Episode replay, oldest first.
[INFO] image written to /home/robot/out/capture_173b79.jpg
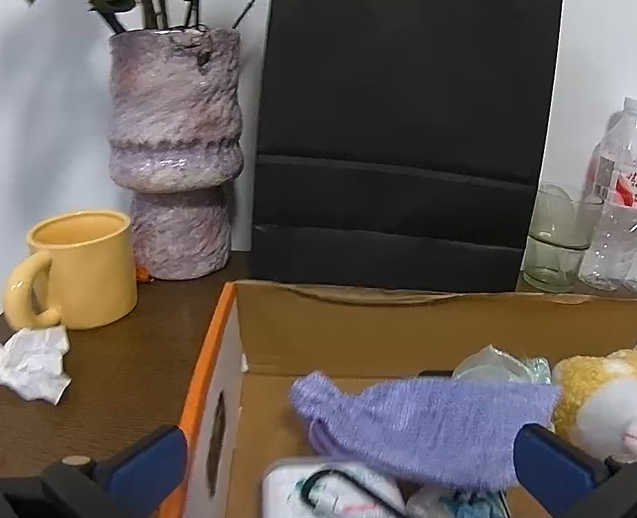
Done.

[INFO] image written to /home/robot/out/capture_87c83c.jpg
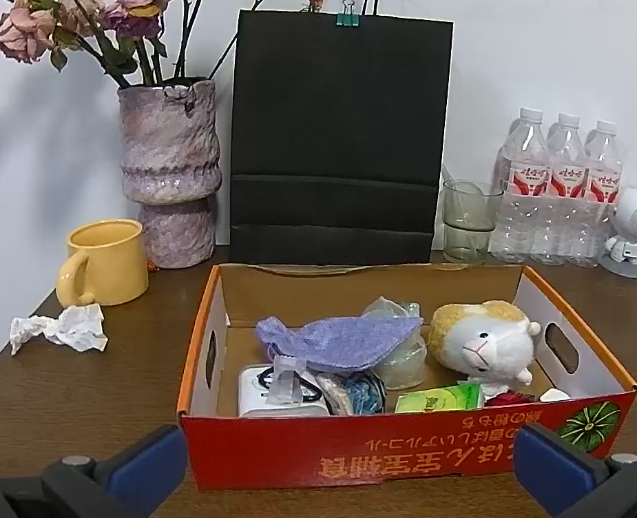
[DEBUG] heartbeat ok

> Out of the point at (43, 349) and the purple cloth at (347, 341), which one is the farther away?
the point at (43, 349)
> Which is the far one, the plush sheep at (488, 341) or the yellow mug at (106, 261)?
the yellow mug
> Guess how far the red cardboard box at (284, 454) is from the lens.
~12.3 inches
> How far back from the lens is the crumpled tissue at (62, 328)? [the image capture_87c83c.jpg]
~19.5 inches
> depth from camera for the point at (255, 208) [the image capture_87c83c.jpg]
~24.9 inches
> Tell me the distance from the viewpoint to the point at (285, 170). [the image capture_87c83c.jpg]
~24.3 inches
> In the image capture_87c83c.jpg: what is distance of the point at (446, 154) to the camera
~28.4 inches
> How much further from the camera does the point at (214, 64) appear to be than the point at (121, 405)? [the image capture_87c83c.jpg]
~10.2 inches
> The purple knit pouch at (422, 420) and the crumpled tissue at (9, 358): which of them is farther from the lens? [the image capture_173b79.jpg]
the crumpled tissue
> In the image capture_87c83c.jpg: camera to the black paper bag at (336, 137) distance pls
~23.7 inches
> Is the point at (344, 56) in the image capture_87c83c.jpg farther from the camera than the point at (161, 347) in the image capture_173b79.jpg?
yes
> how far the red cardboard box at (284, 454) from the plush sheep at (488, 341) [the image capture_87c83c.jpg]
~7.2 inches
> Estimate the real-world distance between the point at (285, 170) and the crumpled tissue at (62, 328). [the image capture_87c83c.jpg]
~12.4 inches
